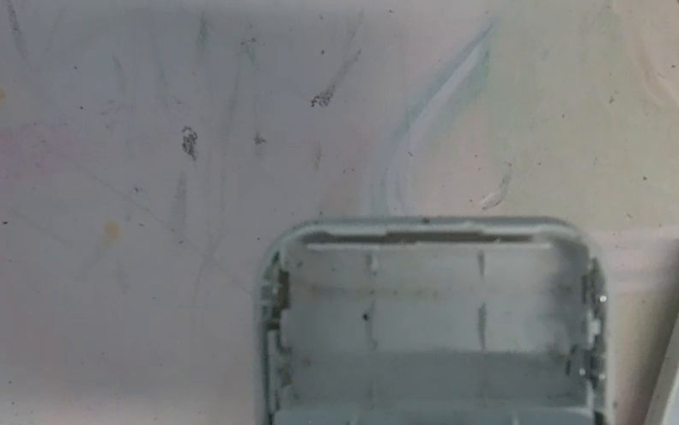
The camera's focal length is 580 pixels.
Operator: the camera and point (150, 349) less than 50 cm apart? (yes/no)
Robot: yes
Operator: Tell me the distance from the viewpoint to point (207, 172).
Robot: It's roughly 19.4 cm from the lens.
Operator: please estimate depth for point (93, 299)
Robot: It's 18.8 cm away.
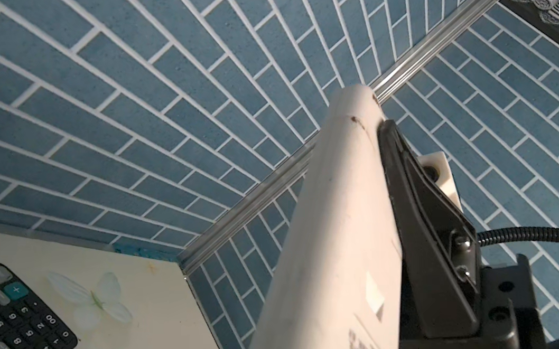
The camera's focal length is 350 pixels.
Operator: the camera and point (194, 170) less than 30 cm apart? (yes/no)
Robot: no
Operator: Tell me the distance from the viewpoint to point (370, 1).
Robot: It's roughly 56.0 cm from the lens.
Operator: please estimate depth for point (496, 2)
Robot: It's 67.8 cm away.
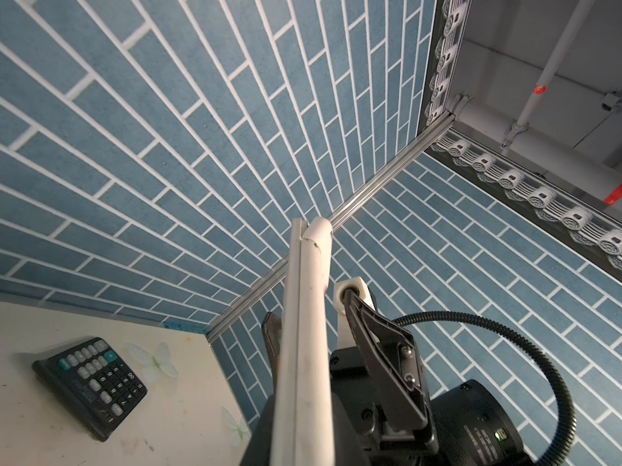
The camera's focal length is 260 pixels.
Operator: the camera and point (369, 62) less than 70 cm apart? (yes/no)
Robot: yes
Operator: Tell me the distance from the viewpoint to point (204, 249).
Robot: It's roughly 56.1 cm from the lens.
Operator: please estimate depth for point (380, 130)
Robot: It's 68.2 cm away.
